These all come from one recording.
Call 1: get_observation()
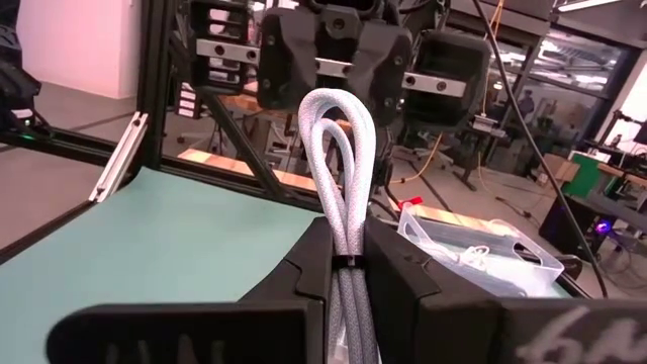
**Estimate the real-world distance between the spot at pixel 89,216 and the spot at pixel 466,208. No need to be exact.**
roughly 338 centimetres

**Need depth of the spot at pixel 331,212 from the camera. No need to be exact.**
roughly 10 centimetres

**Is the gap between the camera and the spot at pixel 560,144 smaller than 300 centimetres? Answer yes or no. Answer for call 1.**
no

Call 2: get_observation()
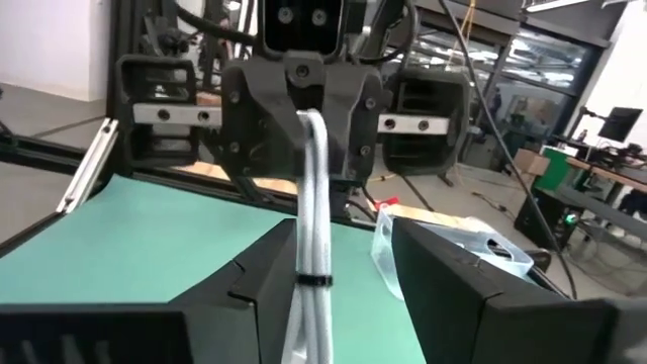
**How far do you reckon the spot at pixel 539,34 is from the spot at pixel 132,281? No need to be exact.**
roughly 540 centimetres

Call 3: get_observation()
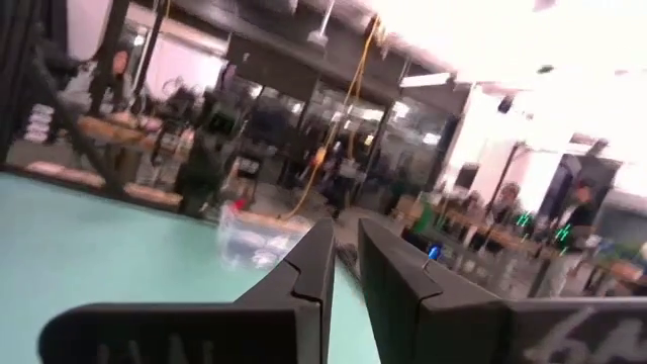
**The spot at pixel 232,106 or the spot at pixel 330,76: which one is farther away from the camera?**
the spot at pixel 330,76

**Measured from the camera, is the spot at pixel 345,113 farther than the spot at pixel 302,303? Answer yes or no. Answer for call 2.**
yes

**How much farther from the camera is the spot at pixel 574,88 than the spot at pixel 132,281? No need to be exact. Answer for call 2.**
roughly 420 centimetres

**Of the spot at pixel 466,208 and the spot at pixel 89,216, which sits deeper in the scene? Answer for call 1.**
the spot at pixel 466,208

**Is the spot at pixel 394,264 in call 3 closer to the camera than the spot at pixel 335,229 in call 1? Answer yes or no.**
yes

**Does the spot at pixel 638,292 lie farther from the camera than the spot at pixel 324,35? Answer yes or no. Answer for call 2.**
yes

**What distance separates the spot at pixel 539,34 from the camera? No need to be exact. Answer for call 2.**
roughly 429 centimetres

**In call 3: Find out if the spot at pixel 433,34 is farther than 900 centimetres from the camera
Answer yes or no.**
no

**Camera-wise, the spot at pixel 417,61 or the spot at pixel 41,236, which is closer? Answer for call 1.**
the spot at pixel 417,61

